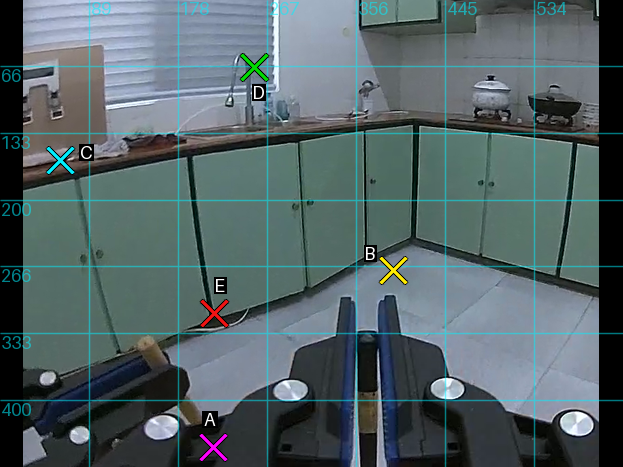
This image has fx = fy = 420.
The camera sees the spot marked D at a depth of 2.12m.
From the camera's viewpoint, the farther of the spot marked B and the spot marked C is the spot marked B.
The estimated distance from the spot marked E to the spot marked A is 1.69m.
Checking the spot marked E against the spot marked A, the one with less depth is the spot marked A.
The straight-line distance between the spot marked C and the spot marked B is 1.69m.
